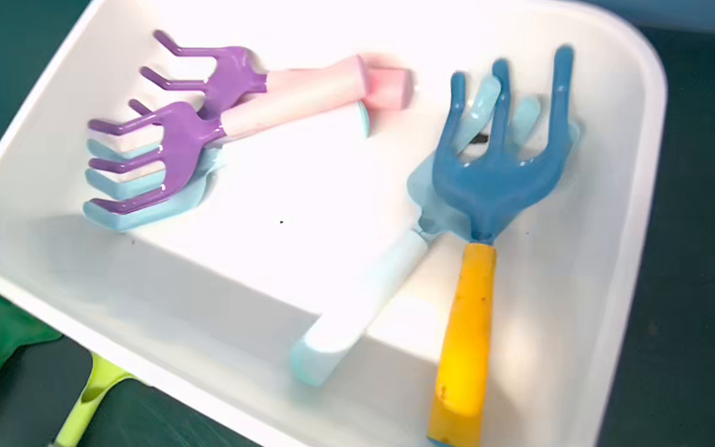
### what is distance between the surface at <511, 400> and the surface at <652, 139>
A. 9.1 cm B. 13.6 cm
B. 13.6 cm

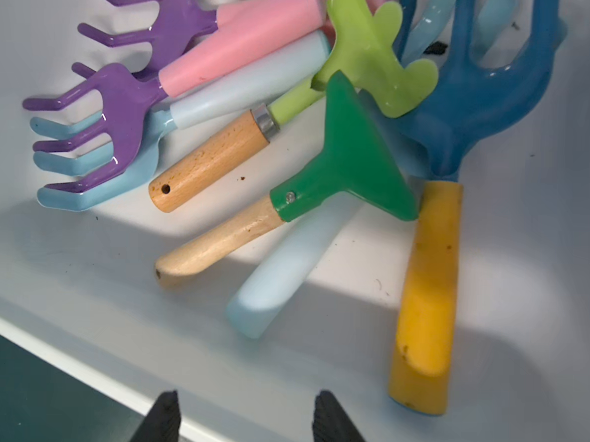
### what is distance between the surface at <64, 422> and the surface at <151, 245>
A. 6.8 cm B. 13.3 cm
B. 13.3 cm

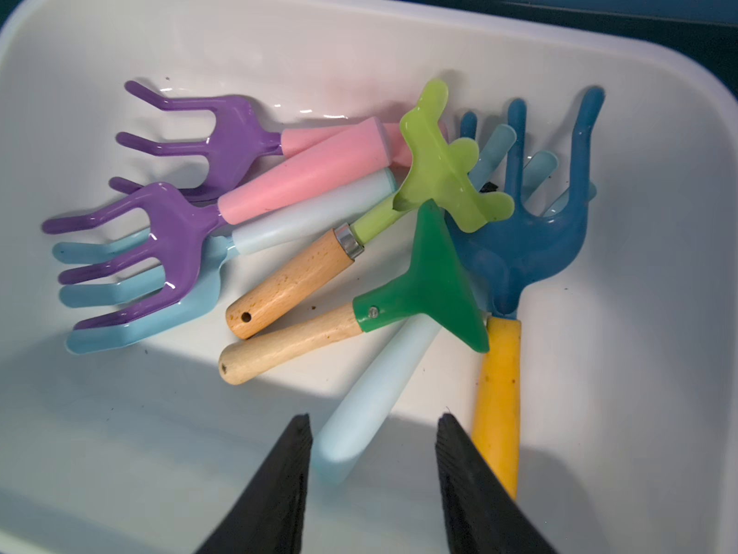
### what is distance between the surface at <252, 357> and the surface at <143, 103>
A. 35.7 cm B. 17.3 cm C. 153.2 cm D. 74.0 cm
B. 17.3 cm

